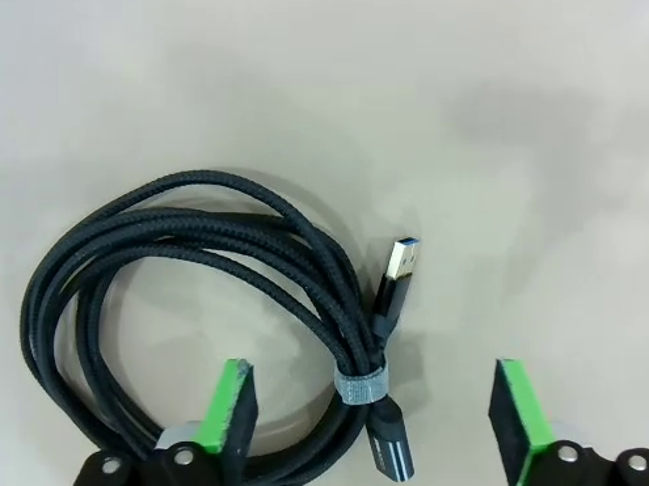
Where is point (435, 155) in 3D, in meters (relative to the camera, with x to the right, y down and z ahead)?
(0.035, -0.028, 0.145)

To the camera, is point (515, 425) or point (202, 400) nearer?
point (515, 425)

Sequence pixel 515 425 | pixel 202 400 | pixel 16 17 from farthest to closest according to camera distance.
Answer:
1. pixel 202 400
2. pixel 16 17
3. pixel 515 425

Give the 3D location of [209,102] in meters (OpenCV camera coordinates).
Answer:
(-0.036, -0.044, 0.141)

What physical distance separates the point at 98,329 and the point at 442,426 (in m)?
0.143

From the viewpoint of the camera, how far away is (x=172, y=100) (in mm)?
140

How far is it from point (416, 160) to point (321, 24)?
5.2 cm

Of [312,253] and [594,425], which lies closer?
[312,253]

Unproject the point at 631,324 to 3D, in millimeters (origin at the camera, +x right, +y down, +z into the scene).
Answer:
(126, 33, 164)

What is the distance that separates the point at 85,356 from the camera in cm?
16.2

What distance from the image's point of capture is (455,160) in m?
0.145

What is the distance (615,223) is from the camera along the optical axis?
0.494 feet

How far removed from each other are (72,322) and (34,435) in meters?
0.080

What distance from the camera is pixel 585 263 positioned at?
0.512 ft

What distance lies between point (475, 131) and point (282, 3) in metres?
0.072

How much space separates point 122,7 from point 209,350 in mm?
124

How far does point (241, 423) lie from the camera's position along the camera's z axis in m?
0.116

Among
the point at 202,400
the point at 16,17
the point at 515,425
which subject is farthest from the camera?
the point at 202,400

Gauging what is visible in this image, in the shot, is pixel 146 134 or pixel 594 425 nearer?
pixel 146 134

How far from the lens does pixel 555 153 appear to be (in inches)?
5.65

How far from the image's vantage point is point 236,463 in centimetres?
10.8

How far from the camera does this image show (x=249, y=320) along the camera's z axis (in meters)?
0.165

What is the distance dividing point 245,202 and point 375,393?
7.8 cm
